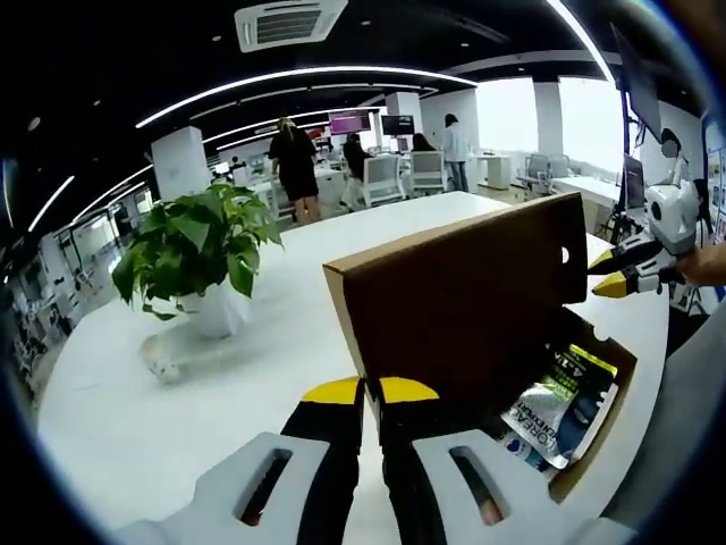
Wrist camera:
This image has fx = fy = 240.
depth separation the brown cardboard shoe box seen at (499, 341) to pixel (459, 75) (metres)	3.8
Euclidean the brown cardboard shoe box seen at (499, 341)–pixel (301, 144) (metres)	2.8
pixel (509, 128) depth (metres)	4.0
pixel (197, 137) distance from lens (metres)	3.7
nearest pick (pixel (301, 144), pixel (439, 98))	pixel (301, 144)
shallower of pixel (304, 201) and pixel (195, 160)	pixel (304, 201)
